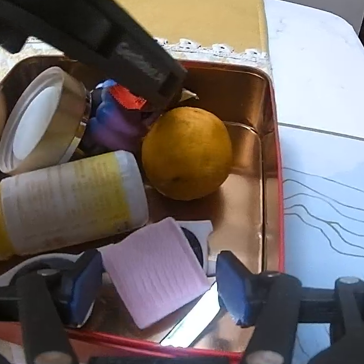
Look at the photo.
**Question:** Would the pink card at pixel (156, 276) make it through a 3cm-wide passage?
[1] Yes [2] No
**Answer:** 2

**Question:** What distance separates the pink card at pixel (156, 276) from the camera?
[1] 16.5cm [2] 9.9cm
**Answer:** 1

